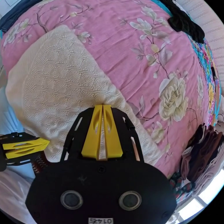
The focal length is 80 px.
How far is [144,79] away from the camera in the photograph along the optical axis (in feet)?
0.682

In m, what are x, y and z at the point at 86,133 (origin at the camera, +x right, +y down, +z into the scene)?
(-0.024, 0.021, 0.075)

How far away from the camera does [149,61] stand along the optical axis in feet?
0.664

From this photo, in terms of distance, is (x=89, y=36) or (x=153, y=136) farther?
(x=153, y=136)

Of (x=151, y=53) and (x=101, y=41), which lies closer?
(x=101, y=41)

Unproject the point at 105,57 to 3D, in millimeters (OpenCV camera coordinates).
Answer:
(-13, -128, 169)

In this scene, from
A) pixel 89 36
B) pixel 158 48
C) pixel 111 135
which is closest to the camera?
pixel 111 135

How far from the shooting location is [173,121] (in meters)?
0.252

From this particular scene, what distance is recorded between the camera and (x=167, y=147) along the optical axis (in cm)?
26.2

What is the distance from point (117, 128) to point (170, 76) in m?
0.279

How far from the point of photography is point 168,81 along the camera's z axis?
0.231 m

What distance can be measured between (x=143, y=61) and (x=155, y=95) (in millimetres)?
103

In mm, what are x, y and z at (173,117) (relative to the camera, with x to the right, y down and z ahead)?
(220, 23, 250)

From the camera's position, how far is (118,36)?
0.164 metres

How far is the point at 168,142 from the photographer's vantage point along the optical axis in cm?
25.8

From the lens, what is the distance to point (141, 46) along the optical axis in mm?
186

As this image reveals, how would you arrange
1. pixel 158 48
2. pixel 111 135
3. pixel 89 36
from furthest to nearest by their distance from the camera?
pixel 158 48
pixel 89 36
pixel 111 135

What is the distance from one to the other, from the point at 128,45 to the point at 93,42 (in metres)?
0.096

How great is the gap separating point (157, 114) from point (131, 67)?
5.99 inches

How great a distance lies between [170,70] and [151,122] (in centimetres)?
19.1

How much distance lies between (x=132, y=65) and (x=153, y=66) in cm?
7.7

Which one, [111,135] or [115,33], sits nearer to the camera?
[111,135]

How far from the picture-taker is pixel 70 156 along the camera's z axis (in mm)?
54
